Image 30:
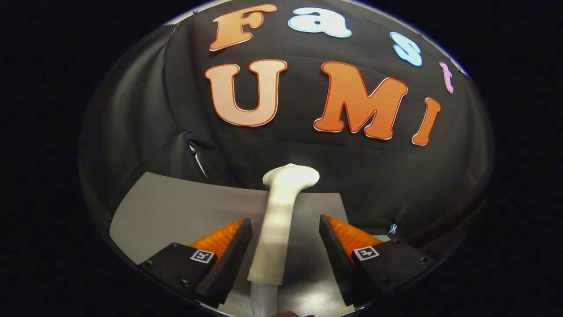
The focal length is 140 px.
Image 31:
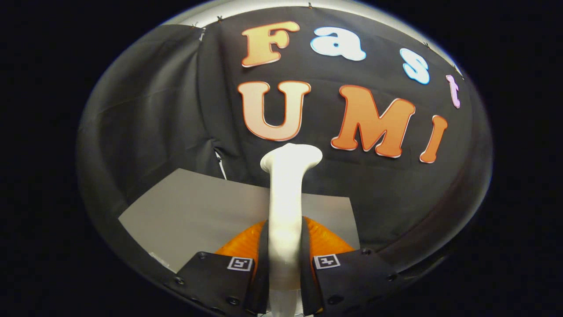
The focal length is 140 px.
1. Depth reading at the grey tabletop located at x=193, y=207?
28.6 cm.
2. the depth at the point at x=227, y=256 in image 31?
6.5 cm.
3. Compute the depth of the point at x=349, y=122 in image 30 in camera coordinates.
51.8 cm.
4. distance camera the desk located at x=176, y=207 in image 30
22.9 cm.
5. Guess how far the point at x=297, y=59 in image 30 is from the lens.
40.9 cm.
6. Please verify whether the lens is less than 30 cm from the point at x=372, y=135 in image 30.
No.
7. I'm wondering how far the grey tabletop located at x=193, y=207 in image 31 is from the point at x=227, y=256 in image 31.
29.5 cm.
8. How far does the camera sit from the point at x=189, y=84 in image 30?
52.2 cm.
